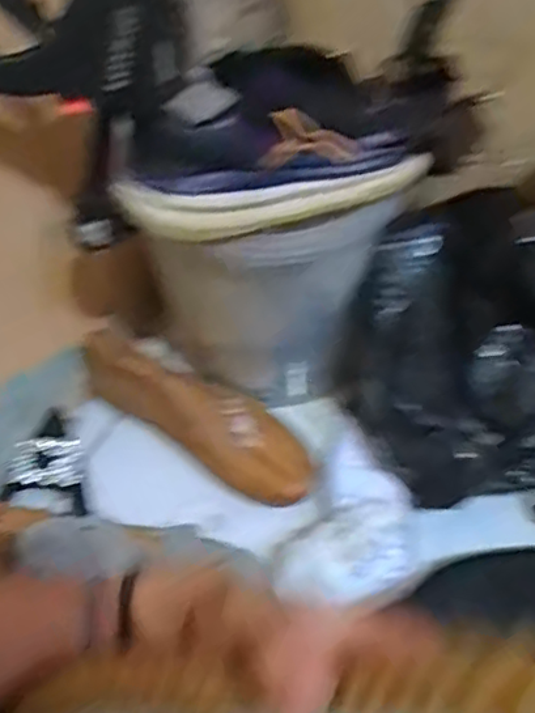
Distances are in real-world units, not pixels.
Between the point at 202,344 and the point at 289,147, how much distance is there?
0.232 m

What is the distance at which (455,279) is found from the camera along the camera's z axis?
24.38 inches

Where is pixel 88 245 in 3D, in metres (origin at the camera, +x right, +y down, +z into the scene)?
(-0.130, -0.080, 0.536)

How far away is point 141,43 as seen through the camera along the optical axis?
49.0 cm

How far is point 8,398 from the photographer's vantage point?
2.091 feet

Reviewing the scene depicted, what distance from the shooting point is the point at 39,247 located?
626mm

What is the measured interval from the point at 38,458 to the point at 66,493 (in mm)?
41

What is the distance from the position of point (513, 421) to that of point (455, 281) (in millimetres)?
125

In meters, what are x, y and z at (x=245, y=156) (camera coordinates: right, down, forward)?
(-0.016, -0.138, 0.527)

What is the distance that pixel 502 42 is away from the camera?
2.178 feet

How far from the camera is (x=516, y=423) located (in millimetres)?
625

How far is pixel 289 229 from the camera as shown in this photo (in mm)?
559

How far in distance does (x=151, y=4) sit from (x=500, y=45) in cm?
32.7

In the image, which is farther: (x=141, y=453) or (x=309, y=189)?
(x=141, y=453)

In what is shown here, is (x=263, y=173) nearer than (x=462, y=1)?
Yes

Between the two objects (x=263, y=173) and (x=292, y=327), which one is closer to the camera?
(x=263, y=173)

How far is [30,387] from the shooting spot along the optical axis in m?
0.657

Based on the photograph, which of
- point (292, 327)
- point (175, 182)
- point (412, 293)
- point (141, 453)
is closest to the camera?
point (175, 182)

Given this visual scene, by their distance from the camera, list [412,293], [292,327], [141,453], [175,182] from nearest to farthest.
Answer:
[175,182], [412,293], [292,327], [141,453]

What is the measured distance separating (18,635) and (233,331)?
15.35 inches

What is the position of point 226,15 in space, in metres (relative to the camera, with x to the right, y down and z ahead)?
(-0.039, -0.318, 0.721)

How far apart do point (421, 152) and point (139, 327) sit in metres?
0.370

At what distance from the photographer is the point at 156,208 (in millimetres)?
521
